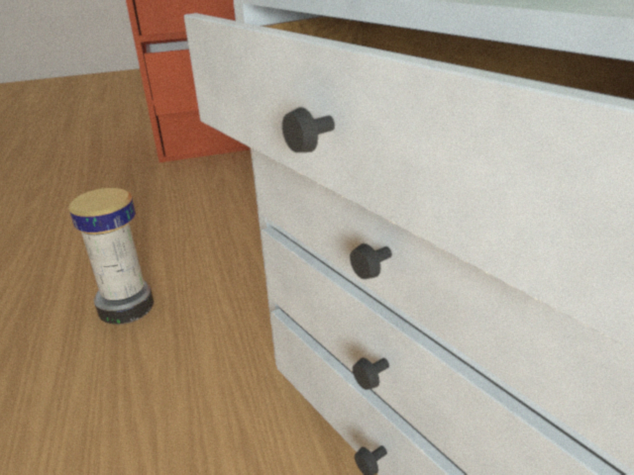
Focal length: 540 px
The camera sees the can at (102,211) at a depth of 736 mm.
Depth comparison of the spot at (268,345) and the spot at (335,442): the farther is the spot at (268,345).
Measured from the camera, the spot at (311,372) is 613 mm away.
Between the spot at (303,320) and the spot at (510,251), the one that comes first in depth is the spot at (510,251).
Relative to the camera, the spot at (426,445) sits at a depth of 476 mm.
From the lens, the spot at (339,392) is about 570 mm away.
